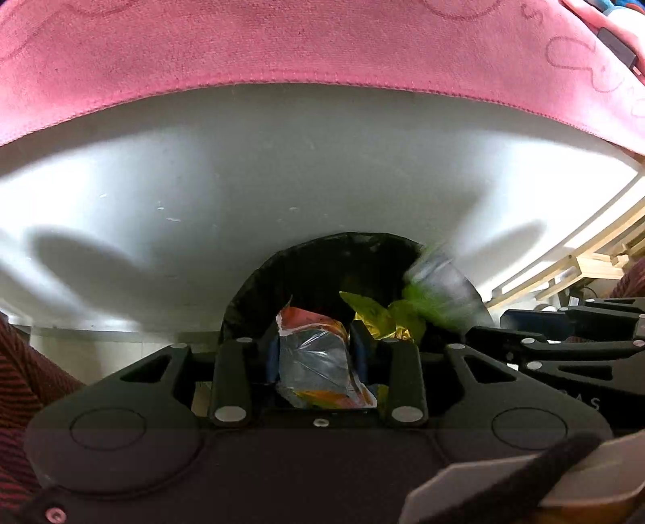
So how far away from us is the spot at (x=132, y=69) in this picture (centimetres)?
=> 9.0 centimetres
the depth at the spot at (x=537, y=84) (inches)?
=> 4.6 inches
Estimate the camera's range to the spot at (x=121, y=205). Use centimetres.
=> 22.5 centimetres
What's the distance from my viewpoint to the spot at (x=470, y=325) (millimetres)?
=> 170 millimetres
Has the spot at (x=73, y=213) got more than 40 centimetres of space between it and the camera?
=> no
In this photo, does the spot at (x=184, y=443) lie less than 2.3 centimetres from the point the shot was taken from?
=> no
